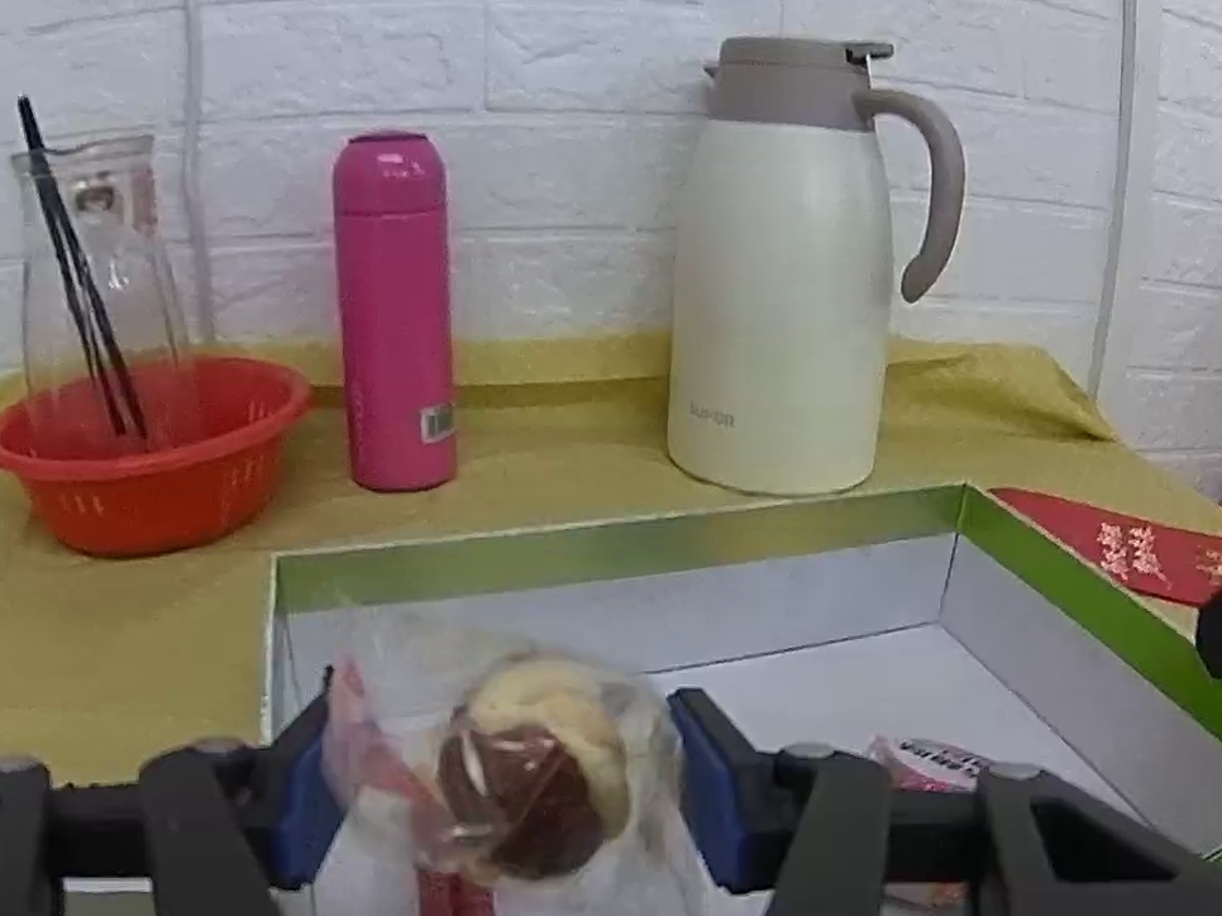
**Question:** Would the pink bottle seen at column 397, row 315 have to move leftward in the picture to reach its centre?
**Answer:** no

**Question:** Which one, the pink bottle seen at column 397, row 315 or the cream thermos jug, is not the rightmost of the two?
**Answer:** the pink bottle

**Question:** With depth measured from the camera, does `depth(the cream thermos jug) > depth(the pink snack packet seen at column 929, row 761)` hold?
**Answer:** yes

